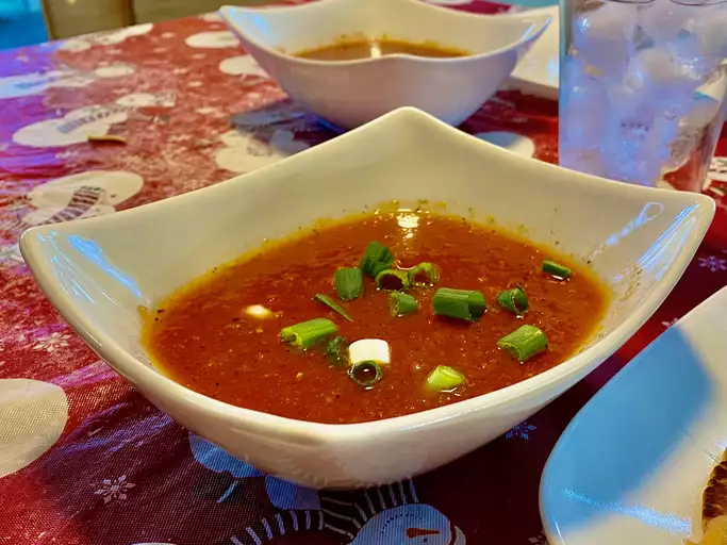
the chopped green onion at (308,332) z distance from camera = 27.3 cm
the spot at (364,286) distance from lens = 29.7 cm
more distant of the spot at (622,198) / the spot at (686,451) = the spot at (622,198)
the spot at (529,447) distance from viewpoint = 26.2 cm
